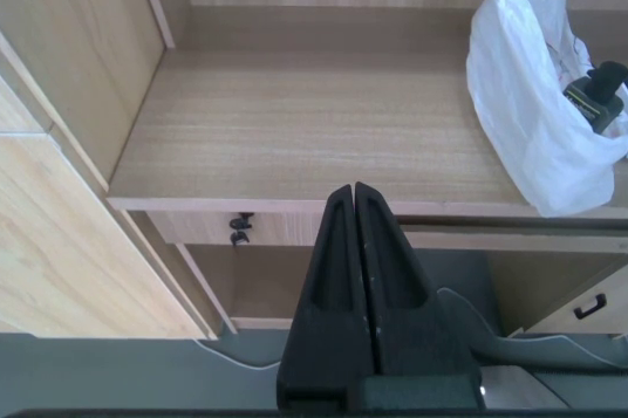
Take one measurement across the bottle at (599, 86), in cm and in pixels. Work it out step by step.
True span: about 6.3 cm
Edge pixels: (588, 72), (620, 112)
Span in pixels = sqrt((620 - 588)^2 + (112 - 72)^2) = 51 px
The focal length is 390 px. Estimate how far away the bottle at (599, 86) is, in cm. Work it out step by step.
Depth = focal length * true span / span in pixels = 390 * 6.3 / 51 = 48.2 cm
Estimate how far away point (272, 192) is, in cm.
51.4
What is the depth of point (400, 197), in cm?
50.8
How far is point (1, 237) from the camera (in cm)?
58.8
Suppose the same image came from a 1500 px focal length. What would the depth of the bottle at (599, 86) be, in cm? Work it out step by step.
Depth = focal length * true span / span in pixels = 1500 * 6.3 / 51 = 185.3 cm
